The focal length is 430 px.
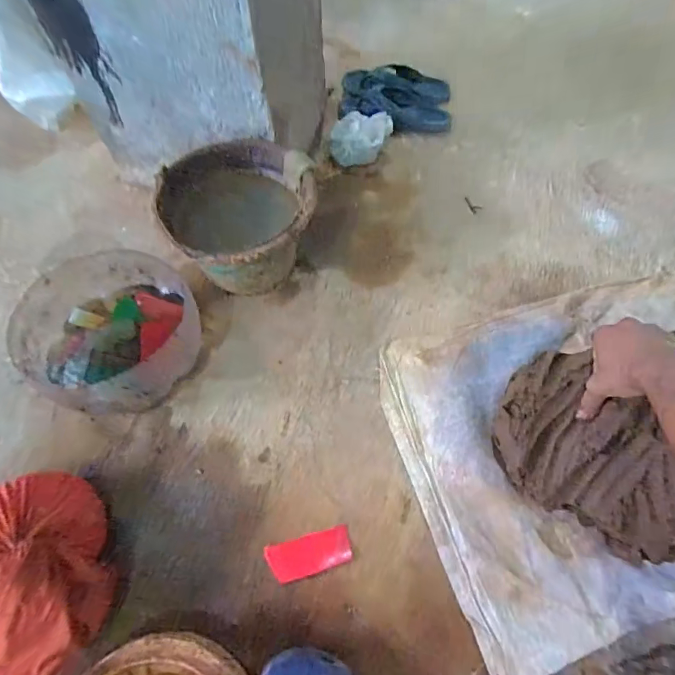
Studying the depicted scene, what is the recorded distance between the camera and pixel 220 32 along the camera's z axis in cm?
59.4

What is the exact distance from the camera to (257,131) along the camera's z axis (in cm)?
71.2

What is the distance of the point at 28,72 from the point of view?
2.864 ft

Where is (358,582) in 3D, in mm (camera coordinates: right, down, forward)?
(26, 309, 545)

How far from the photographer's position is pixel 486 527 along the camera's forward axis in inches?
22.33

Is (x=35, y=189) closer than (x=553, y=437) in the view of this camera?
No

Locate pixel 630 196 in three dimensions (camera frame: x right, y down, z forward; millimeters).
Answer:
(584, -281, 859)

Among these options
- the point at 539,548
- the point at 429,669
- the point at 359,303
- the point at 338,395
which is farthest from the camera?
the point at 359,303

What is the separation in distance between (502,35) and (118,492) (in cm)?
130.2

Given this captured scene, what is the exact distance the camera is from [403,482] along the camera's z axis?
23.71 inches

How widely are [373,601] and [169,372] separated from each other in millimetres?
402

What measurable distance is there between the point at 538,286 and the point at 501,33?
0.76 metres

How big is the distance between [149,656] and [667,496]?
0.62 m

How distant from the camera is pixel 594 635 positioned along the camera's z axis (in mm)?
510

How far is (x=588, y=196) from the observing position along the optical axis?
2.852 ft

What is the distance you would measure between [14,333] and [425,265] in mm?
641

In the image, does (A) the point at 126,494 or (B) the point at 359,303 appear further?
(B) the point at 359,303

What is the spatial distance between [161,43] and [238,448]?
0.60 m

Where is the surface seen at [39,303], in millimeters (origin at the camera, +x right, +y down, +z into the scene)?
(-428, -48, 619)

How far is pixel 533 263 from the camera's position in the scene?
78.7 centimetres

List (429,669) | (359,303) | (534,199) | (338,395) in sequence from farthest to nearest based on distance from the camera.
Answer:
(534,199), (359,303), (338,395), (429,669)

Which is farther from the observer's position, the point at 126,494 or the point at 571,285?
the point at 571,285

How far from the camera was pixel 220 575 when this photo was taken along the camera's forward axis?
54.6 centimetres
